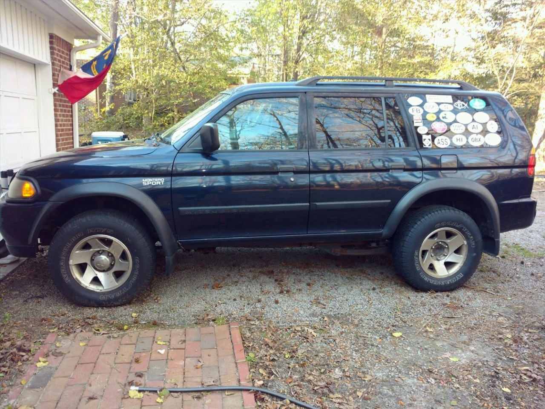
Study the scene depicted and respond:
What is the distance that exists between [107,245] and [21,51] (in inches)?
176

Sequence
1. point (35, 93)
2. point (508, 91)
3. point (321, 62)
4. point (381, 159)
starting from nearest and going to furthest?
point (381, 159) → point (35, 93) → point (508, 91) → point (321, 62)

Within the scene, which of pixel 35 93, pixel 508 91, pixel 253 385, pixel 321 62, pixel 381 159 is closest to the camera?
pixel 253 385

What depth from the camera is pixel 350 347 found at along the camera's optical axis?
11.3 ft

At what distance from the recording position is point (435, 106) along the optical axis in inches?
176

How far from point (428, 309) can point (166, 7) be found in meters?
13.8

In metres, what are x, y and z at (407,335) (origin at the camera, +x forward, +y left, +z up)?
(3.67, -1.10, -1.07)

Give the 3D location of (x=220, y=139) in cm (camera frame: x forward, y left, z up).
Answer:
(412, 48, 60)

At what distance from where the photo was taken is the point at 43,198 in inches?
150

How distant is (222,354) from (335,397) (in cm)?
86

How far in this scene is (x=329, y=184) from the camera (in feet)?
13.7

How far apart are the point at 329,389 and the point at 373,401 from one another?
0.28 metres

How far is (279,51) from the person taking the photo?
18.0m

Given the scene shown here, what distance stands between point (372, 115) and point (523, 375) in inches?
99.8

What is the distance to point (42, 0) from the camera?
6.71 meters

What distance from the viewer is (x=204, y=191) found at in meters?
3.98

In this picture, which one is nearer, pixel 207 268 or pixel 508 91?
pixel 207 268

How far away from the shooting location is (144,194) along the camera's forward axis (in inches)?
153

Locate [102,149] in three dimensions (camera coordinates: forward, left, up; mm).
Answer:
(4117, 1557, 502)

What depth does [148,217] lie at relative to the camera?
12.7ft

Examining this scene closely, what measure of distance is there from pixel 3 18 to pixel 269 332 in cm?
576

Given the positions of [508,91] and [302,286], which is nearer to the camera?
[302,286]
